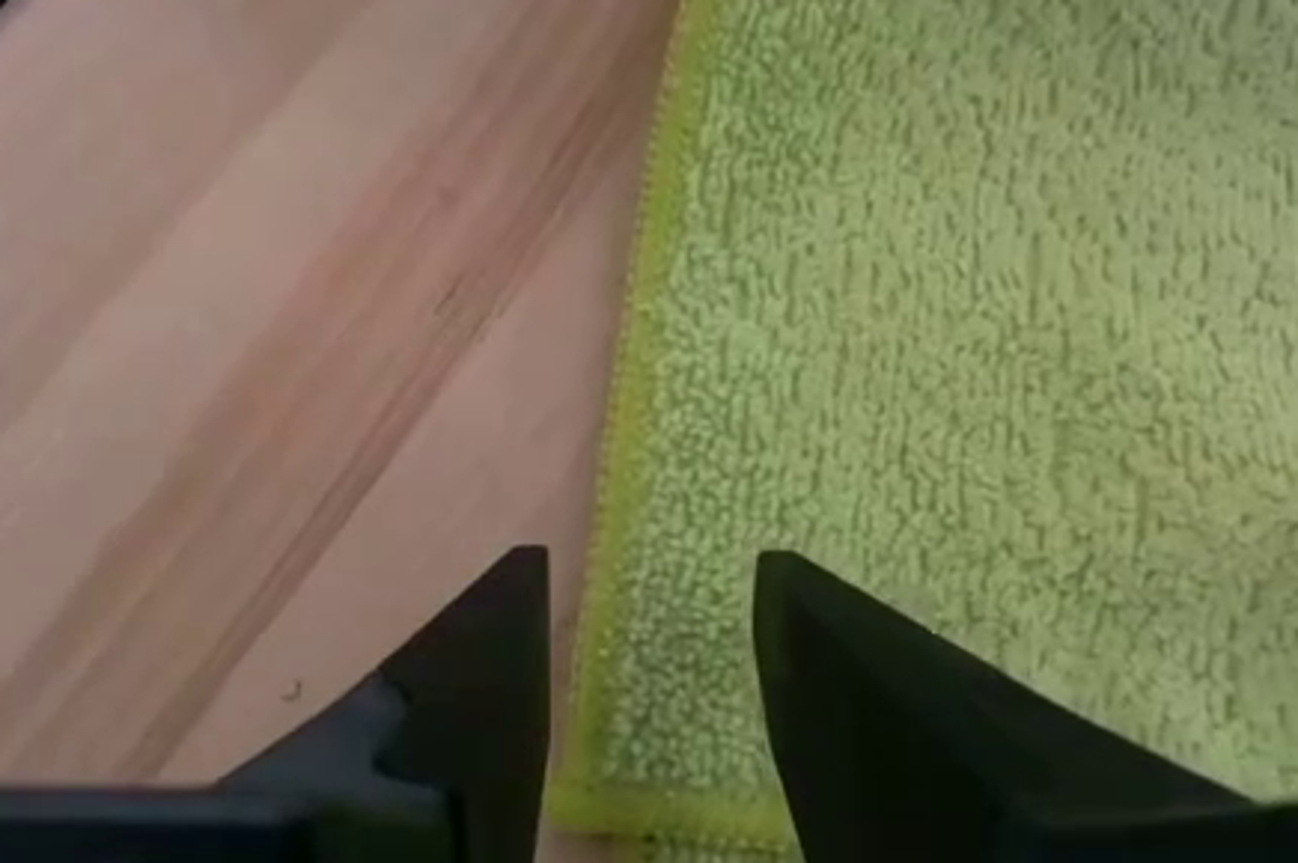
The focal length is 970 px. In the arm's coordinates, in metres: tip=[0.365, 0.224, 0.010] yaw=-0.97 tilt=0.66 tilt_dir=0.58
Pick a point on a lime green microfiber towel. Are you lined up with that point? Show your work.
Lime green microfiber towel: at (1064, 346)
Going straight down, the gripper lands at: (636, 631)
Error right in the image ≈ 0.059 m
Error up in the image ≈ 0.038 m
Image right, in the arm's axes = (cos(yaw), sin(yaw)) = (cos(-0.97), sin(-0.97)) = (0.565, -0.825)
Image up, in the arm's axes = (-sin(yaw), cos(yaw)) = (0.825, 0.565)
Move = error right * image right + error up * image up = 0.059 * (0.565, -0.825) + 0.038 * (0.825, 0.565) = (0.065, -0.027) m
New position = tip + move = (0.365, 0.224) + (0.065, -0.027) = (0.430, 0.197) m
Distance to move = sqrt(0.065^2 + (-0.027)^2) = 0.070 m
Lined up (within 0.02 m)? 0.070 >= 0.02, so no
